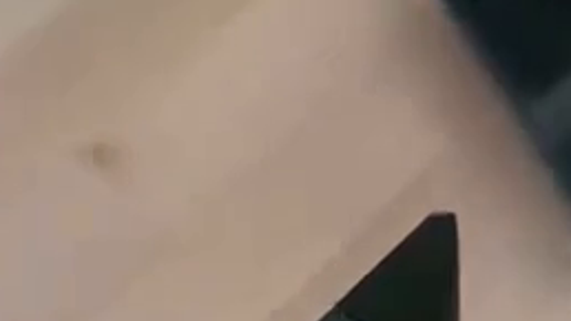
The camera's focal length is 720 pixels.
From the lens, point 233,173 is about 29.3 cm away.
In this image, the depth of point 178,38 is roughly 29.6 cm.
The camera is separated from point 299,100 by 29.3 cm.
